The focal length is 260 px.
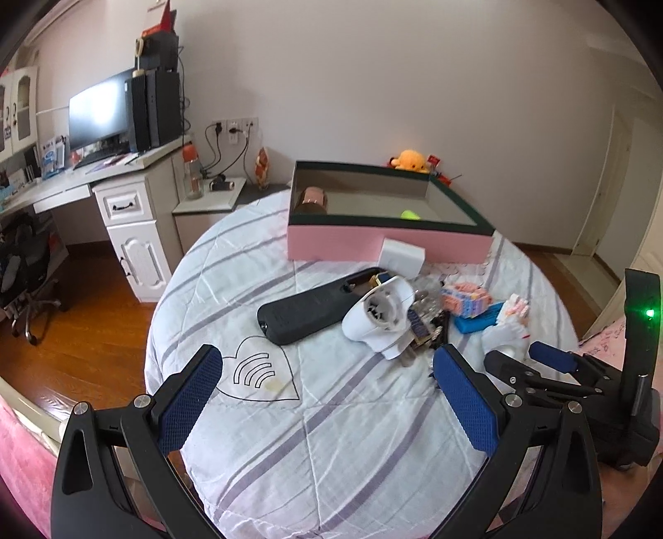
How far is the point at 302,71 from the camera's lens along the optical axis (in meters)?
0.976

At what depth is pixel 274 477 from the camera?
0.120 metres

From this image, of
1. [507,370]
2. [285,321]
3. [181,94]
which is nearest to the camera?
[507,370]

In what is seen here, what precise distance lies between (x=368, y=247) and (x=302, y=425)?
20.5 centimetres

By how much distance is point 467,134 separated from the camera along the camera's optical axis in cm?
123.9

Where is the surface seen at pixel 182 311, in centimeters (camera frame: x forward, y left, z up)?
(21.7, 13.7, -3.8)

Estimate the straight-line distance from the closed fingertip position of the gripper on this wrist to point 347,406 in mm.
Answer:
71

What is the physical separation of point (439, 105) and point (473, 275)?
1344 mm

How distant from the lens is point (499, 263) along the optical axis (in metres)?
0.327

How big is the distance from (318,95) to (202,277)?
1.220 meters

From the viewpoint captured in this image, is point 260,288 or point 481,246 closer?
point 260,288

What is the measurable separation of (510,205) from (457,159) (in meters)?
0.701

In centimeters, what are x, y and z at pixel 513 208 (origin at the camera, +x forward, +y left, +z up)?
(160.5, -152.3, 51.7)

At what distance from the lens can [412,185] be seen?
18.84 inches

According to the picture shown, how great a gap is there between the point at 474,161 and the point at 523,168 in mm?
527

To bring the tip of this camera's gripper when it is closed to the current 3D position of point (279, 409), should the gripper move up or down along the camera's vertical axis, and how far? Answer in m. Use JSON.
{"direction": "down", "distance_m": 0.060}

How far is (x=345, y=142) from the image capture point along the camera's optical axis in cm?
125.0

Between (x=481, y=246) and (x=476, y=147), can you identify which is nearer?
(x=481, y=246)

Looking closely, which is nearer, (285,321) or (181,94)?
(285,321)

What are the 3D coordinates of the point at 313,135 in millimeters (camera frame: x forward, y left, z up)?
(1210, 58, 721)

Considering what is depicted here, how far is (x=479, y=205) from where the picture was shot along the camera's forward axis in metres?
1.574

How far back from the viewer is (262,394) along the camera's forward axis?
0.165 metres

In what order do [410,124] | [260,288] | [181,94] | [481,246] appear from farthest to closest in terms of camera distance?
[410,124], [181,94], [481,246], [260,288]

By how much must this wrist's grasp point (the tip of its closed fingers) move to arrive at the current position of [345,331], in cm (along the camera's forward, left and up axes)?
(7.6, -1.7, -1.3)

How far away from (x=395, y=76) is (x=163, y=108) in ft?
3.785

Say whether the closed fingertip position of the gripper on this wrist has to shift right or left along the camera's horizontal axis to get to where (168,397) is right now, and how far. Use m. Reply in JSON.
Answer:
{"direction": "left", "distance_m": 0.052}

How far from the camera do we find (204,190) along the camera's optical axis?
3.722 feet
